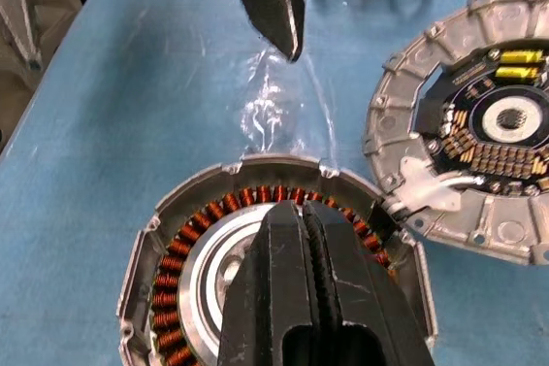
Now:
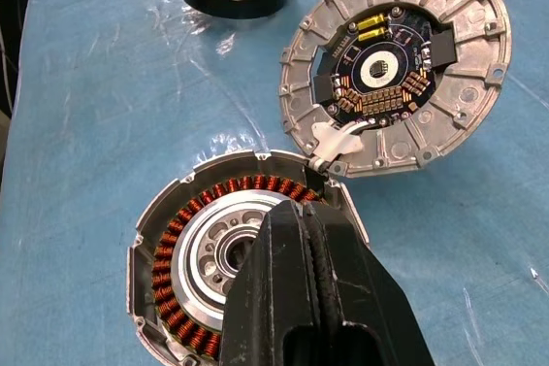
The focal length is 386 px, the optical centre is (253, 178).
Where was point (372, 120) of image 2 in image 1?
[481, 180]
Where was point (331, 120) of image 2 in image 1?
[427, 161]
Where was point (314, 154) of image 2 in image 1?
[394, 194]
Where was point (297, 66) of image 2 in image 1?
[403, 78]
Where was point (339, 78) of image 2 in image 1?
[452, 111]
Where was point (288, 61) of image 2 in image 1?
[395, 69]
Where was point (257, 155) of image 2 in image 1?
[322, 169]
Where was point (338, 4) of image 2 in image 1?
[484, 20]
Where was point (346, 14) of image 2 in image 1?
[492, 36]
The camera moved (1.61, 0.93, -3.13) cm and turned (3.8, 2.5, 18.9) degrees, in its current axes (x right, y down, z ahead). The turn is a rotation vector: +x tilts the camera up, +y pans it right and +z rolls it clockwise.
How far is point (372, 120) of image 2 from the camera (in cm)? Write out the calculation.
In image 1: (481, 180)
Lens distortion: small
Without the rotation = (481, 180) rotated by (-3.8, -2.5, -18.9) degrees = (451, 136)
Parallax in x = 451 - 372 = 79 px
Pixels from centre = 451 - 253 = 198 px
Depth = (focal length * move right - pixels from centre * move ahead) / parallax = (386 * 1.61 - 198 * (-3.13)) / 79 = (621.46 - (-619.74)) / 79 = 1241.2 / 79 = 15.7 cm
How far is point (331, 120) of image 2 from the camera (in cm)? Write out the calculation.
In image 1: (427, 161)
Lens distortion: small
Without the rotation = (427, 161) rotated by (-3.8, -2.5, -18.9) degrees = (396, 135)
Parallax in x = 396 - 331 = 65 px
Pixels from centre = 396 - 253 = 143 px
Depth = (focal length * move right - pixels from centre * move ahead) / parallax = (386 * 1.61 - 143 * (-3.13)) / 65 = (621.46 - (-447.59)) / 65 = 1069.05 / 65 = 16.4 cm
